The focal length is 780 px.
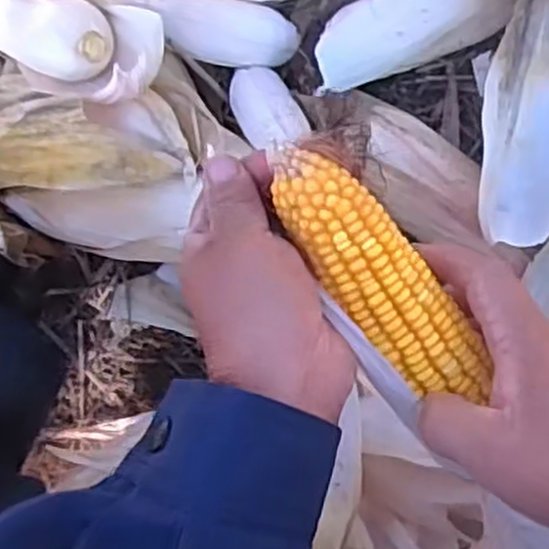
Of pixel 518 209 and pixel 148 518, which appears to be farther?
pixel 518 209

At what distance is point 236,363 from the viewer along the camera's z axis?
30.5 cm

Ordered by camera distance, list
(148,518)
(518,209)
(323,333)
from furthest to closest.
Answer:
(518,209)
(323,333)
(148,518)

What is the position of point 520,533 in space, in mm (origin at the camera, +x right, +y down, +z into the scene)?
(117, 123, 358)

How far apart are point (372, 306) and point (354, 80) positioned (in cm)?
26.5

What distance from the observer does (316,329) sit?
1.029 feet

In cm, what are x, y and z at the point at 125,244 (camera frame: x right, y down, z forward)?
(-10.5, -2.1, 57.2)

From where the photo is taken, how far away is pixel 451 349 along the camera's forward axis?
1.089 ft

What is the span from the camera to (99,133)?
0.52m

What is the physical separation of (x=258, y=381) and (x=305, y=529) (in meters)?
0.06

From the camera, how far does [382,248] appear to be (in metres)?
0.32

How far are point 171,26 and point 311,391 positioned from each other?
351 mm

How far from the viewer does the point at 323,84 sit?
0.54m

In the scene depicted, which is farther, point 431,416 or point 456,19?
point 456,19

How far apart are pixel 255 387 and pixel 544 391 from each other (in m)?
0.11

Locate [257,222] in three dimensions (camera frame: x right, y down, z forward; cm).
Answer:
(-0.6, -2.1, 32.5)

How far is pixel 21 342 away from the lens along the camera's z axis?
58.3 cm

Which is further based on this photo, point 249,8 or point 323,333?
point 249,8

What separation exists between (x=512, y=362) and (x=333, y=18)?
33.9cm

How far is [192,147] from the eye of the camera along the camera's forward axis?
0.56 metres

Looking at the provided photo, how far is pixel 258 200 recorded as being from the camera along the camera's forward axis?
34.2cm

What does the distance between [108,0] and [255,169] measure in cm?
28.4

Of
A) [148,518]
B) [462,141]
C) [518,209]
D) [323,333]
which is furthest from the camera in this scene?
[462,141]
